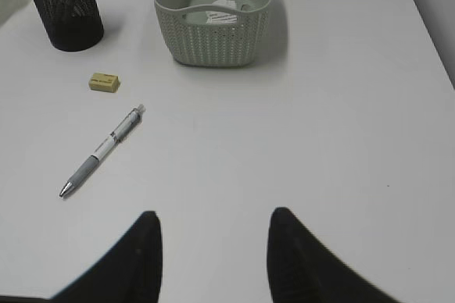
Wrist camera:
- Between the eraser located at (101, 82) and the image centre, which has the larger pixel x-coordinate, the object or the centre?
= the centre
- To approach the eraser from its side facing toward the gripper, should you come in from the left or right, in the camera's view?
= right
